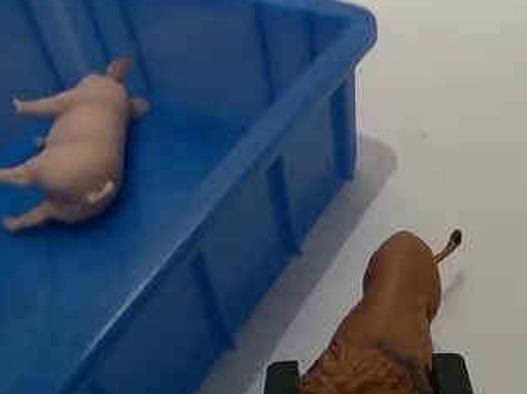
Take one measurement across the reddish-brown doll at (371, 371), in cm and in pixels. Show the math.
Actual span ≈ 2.8 cm
Edges: (315, 362), (429, 381)
Span in the image = √((429 - 315)² + (381 - 362)²) = 116 px
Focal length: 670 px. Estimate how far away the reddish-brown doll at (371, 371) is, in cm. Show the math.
Depth = focal length × actual span / span in the image = 670 × 2.8 / 116 = 16.2 cm
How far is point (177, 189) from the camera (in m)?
0.292
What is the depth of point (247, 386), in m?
0.225
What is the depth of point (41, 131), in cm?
31.9
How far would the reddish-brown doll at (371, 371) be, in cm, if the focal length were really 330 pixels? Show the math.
Depth = focal length × actual span / span in the image = 330 × 2.8 / 116 = 8.0 cm
